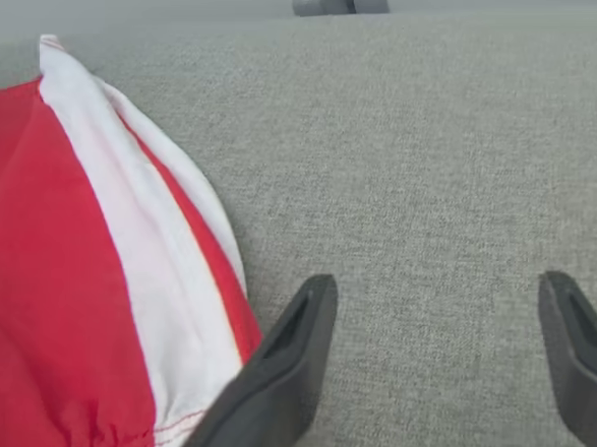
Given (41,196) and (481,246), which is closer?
(481,246)

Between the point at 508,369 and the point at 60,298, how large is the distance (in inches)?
5.74

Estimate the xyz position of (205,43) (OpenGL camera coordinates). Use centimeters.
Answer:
(-5.6, 11.3, -34.5)

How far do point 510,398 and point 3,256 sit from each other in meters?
0.181

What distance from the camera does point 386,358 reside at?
0.156 meters

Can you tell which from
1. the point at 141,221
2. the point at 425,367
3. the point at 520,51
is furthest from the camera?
the point at 520,51

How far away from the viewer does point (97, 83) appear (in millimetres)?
289

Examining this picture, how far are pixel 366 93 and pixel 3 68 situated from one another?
0.279 m

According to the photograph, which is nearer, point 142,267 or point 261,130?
point 142,267

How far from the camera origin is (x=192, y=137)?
0.266 metres

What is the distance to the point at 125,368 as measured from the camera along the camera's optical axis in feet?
0.526

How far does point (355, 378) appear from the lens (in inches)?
6.14

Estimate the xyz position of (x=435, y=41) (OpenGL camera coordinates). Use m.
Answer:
(0.074, 0.101, -0.273)

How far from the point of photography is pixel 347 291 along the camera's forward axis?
17.7 centimetres

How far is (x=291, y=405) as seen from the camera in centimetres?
8.2

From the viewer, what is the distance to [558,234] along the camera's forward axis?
0.163 m

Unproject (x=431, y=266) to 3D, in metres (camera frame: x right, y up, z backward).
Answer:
(0.046, -0.015, -0.172)

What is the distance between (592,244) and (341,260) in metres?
0.090

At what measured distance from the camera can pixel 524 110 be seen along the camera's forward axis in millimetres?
210

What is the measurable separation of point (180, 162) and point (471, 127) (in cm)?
12.8

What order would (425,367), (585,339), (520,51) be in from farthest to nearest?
(520,51), (425,367), (585,339)

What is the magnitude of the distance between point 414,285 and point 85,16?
2.512 ft
